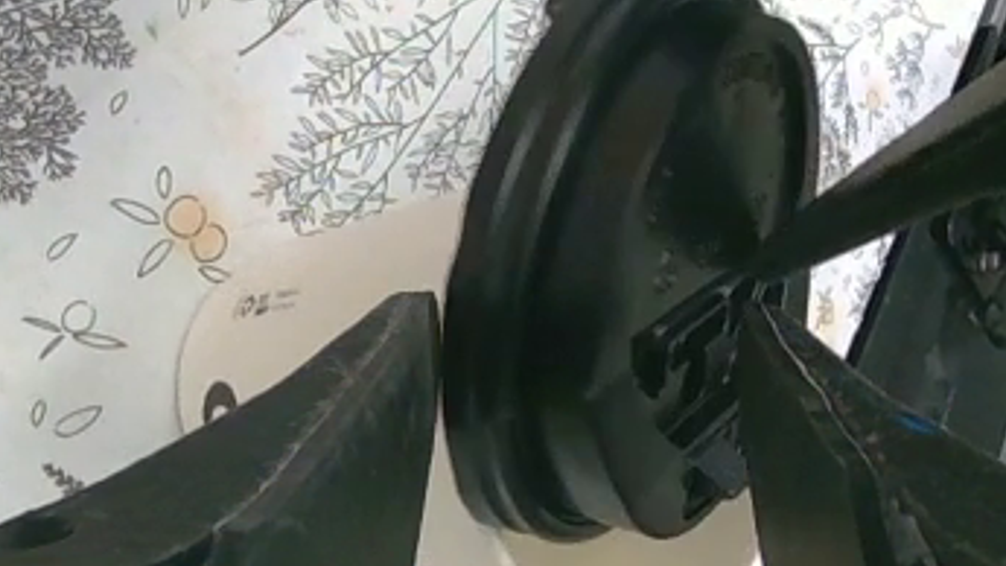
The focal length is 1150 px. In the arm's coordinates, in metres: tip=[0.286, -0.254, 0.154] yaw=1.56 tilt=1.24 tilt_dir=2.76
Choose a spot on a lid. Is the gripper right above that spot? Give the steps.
Lid: at (651, 150)
Going straight down, the gripper lands at: (587, 326)
Offset right in the picture ≈ 0.002 m
Offset up in the picture ≈ 0.022 m
Picture right, in the arm's axes = (cos(yaw), sin(yaw)) = (cos(1.56), sin(1.56)) = (0.011, 1.000)
Picture up, in the arm's axes = (-sin(yaw), cos(yaw)) = (-1.000, 0.011)
Move = offset right × picture right + offset up × picture up = 0.002 × (0.011, 1.000) + 0.022 × (-1.000, 0.011) = (-0.022, 0.002) m
New position = tip + move = (0.286, -0.254) + (-0.022, 0.002) = (0.264, -0.252) m
Distance to move = √((-0.022)² + 0.002²) = 0.022 m
Lined up (within 0.02 m)? 0.022 ≥ 0.02, so no
